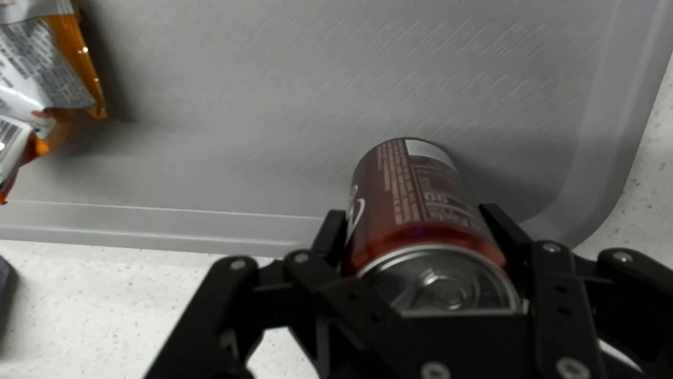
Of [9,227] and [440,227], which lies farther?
[9,227]

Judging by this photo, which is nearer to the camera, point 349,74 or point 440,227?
point 440,227

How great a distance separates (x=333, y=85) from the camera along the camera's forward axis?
0.198 m

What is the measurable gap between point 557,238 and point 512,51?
4.11 inches

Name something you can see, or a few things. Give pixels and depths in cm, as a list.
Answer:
- dark red soda can (405, 181): 15.2 cm

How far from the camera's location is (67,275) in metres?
0.273

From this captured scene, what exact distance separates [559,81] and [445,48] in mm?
59

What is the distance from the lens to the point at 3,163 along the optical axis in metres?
0.185

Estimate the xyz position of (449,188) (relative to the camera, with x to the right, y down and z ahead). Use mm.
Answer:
(42, 1, 149)

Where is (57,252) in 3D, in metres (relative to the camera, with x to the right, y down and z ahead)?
(-0.196, 0.046, 0.265)

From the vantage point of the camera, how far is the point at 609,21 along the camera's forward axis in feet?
0.577

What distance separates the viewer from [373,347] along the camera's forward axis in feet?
0.245

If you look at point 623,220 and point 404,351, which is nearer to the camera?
point 404,351

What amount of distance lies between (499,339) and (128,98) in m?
0.213

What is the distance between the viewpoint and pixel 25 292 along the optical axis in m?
0.284

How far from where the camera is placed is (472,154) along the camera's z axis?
0.207m

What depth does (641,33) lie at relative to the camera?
0.168 meters

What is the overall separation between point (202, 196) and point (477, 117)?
163 millimetres
